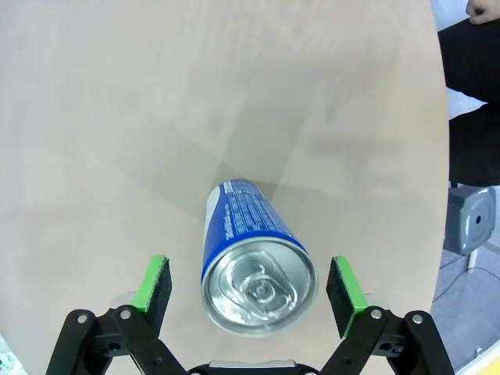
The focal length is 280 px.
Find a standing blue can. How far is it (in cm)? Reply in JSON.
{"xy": [255, 261], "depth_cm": 11.6}
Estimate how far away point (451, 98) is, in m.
1.16
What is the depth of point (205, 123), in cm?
22.1
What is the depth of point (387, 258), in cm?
27.6
